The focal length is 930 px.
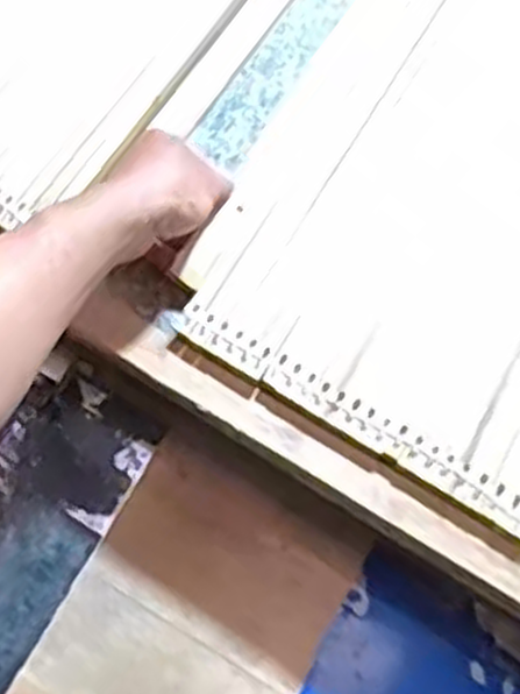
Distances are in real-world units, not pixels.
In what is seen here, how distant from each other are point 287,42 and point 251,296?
0.791 feet

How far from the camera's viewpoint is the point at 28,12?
690 millimetres

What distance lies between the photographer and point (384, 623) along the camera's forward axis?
671 millimetres

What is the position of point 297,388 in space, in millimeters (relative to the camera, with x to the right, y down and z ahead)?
(23, 25, 602)

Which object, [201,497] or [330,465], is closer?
[330,465]

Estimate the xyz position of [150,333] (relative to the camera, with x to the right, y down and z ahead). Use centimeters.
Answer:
(-7.4, -0.9, 62.4)

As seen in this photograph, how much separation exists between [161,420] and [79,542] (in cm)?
10.6

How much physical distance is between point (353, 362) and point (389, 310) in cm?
4.4

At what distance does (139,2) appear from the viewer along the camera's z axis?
27.94 inches

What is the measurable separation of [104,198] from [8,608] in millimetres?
315

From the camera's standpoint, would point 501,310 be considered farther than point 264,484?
No

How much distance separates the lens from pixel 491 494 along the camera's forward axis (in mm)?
586

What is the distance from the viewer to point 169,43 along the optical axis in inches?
27.27

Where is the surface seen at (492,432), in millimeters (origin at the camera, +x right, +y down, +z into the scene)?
(142, 51, 597)

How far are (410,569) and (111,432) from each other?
0.771ft

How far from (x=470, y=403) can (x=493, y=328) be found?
0.054 meters

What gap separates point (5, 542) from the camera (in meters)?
0.670

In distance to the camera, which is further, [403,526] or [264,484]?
[264,484]

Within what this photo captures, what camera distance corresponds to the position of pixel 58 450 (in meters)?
0.700

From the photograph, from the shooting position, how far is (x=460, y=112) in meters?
0.681

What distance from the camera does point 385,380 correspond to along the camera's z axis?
0.604 m
